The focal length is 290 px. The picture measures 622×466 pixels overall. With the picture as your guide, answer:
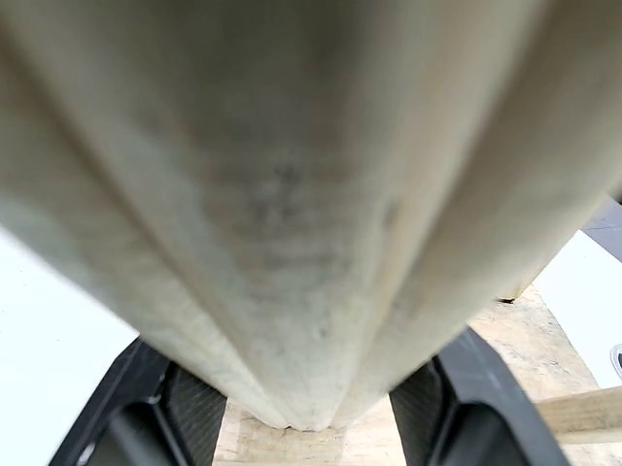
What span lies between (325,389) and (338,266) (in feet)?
0.115

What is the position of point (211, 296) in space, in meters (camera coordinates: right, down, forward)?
(-0.017, 0.008, 0.051)

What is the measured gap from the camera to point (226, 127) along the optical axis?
1.35 inches

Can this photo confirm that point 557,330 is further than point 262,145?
Yes

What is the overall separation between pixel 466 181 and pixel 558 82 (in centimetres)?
1.4

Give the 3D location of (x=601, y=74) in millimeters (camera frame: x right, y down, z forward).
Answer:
(31, -19, 30)

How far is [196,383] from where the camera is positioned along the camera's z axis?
65mm

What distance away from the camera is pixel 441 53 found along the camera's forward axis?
0.033 metres

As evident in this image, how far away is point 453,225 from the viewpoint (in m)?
0.044

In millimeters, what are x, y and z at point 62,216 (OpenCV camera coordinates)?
(-32, -4, 39)

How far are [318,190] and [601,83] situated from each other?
33 millimetres

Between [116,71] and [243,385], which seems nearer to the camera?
[116,71]

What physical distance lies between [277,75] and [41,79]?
0.081 feet

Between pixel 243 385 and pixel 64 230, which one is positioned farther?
pixel 243 385

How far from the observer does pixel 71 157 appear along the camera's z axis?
35 mm

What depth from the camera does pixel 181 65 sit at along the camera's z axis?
3.2cm

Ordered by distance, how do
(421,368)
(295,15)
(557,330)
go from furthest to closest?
(557,330), (421,368), (295,15)

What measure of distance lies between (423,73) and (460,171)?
1.3 cm

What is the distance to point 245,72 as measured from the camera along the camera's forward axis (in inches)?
1.26

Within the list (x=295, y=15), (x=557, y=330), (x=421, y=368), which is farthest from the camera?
(x=557, y=330)

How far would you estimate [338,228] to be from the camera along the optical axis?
0.138 ft

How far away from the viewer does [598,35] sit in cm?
2.9

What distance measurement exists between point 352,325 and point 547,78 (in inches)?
1.73
